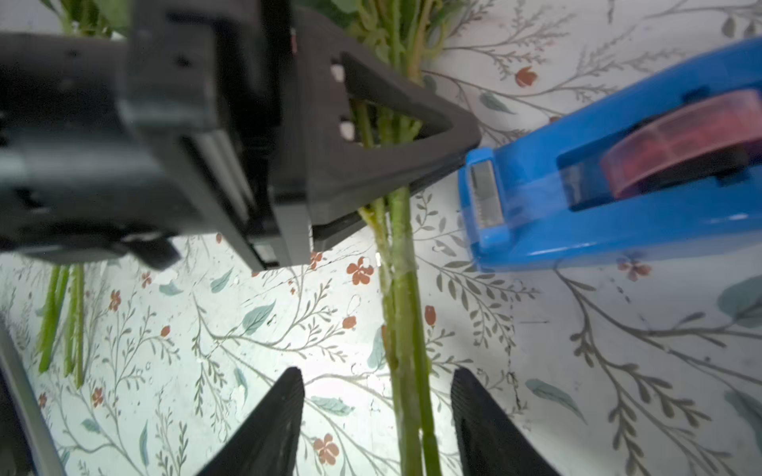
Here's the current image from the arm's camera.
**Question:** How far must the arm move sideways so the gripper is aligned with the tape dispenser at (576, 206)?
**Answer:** Right 3.0 inches

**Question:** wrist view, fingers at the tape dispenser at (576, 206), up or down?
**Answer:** Up

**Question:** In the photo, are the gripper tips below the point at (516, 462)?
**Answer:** No

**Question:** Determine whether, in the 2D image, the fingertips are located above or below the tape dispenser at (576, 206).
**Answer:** Below

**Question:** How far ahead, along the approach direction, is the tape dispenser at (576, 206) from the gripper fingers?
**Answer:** Approx. 1.3 inches

